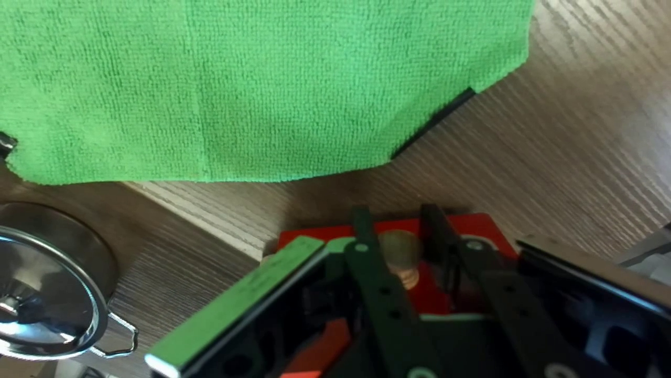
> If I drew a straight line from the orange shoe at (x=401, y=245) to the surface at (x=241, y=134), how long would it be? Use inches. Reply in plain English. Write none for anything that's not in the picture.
none
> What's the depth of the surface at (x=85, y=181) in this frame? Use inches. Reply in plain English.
That's 7.9 inches.
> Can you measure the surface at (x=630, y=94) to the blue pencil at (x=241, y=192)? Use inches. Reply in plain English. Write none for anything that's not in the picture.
none
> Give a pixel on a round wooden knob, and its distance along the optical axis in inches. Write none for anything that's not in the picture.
(x=400, y=249), 4.9 inches
